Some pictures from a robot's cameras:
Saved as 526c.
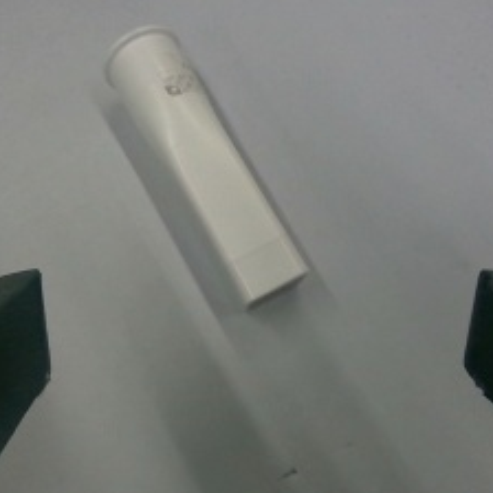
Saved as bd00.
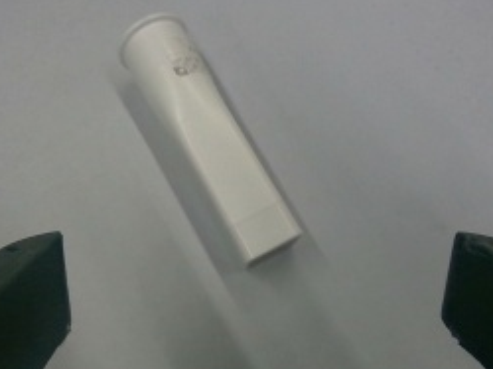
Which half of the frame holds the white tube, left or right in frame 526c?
left

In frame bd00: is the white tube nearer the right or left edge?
left

